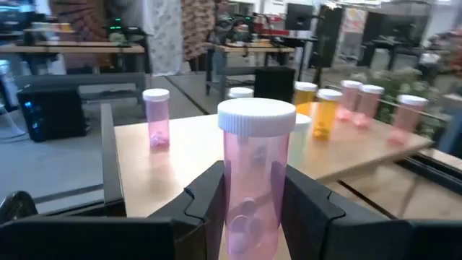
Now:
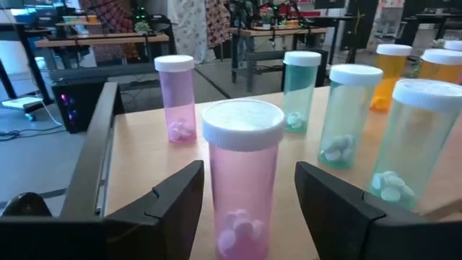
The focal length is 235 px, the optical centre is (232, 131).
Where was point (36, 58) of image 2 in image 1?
[1, 63]
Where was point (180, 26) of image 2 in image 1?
[156, 37]
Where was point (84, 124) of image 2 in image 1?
[50, 133]
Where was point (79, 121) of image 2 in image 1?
[44, 130]
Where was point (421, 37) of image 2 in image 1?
[377, 60]
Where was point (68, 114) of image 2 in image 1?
[34, 122]
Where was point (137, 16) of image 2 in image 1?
[112, 27]
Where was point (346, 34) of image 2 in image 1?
[312, 54]
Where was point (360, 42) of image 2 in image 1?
[326, 62]
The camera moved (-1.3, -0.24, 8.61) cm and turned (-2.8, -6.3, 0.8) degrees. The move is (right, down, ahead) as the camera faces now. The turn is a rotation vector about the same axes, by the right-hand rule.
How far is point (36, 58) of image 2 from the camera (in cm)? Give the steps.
Same point in image 1: (1, 63)
Lens distortion: small
With the camera's turn undone = (1, 63) rotated by (2.8, 6.3, -0.8) degrees = (43, 60)
Shift in x = 43 - 36 = 7 px, too small to triangulate
Depth by eye ≈ 263.2 cm
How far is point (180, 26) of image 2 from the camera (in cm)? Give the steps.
Same point in image 1: (156, 37)
Lens distortion: small
With the camera's turn undone = (156, 37) rotated by (2.8, 6.3, -0.8) degrees = (181, 27)
Shift in x = 181 - 180 = 1 px, too small to triangulate
Depth by eye ≈ 403.1 cm
